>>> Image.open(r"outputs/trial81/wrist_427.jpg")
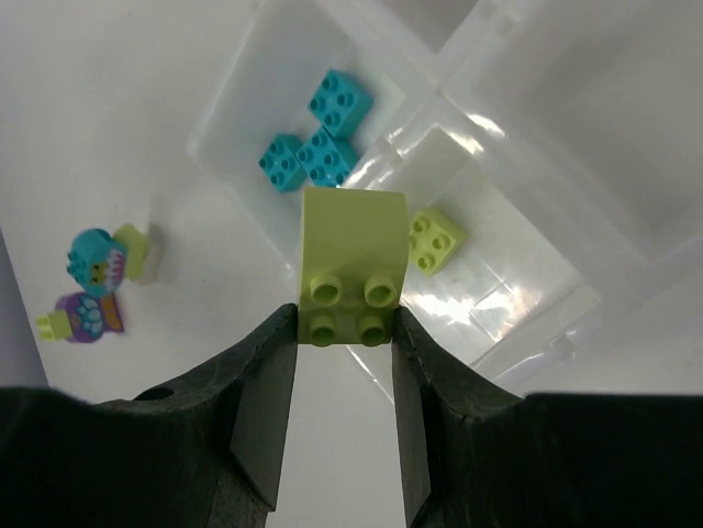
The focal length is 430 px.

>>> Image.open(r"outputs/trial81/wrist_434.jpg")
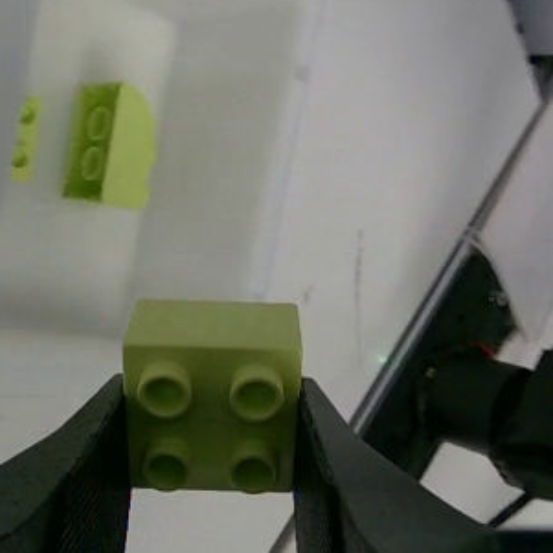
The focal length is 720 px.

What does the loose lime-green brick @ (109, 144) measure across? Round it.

~3 cm

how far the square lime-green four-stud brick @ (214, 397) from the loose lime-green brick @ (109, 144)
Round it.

~18 cm

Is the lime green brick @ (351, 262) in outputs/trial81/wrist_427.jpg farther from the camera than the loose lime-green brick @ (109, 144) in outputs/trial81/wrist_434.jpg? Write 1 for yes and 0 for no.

0

